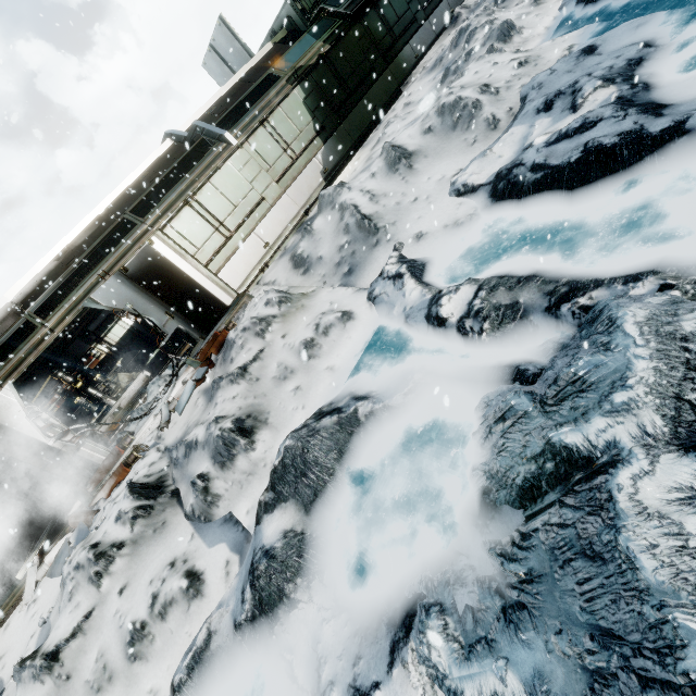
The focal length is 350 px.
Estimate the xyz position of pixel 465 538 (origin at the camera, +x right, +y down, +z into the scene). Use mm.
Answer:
(1073, 1736, 3166)

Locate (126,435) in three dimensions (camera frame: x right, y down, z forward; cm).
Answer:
(-545, 215, 856)

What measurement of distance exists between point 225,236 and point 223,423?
21.2 feet

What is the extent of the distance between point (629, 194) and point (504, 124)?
4.38 m

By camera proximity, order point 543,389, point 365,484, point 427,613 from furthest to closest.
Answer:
point 365,484 > point 543,389 > point 427,613

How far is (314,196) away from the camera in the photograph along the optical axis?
39.2 ft

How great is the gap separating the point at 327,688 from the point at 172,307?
916 centimetres

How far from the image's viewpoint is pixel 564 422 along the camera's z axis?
273cm

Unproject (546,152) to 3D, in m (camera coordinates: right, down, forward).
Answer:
(3.05, -3.00, 5.36)

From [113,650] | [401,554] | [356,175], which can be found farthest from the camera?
[356,175]

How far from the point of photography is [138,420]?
937 centimetres

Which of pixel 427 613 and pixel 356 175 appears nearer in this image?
pixel 427 613

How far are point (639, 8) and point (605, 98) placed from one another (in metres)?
4.49

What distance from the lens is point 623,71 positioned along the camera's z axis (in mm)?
5637

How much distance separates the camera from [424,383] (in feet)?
15.4

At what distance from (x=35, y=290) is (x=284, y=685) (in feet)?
37.7

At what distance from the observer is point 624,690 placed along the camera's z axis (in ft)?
5.91

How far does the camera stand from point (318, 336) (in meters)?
6.75

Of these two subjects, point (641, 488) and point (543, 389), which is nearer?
point (641, 488)

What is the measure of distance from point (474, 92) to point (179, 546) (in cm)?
1119

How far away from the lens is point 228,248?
409 inches

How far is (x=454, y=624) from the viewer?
270 cm

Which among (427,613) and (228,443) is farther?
(228,443)
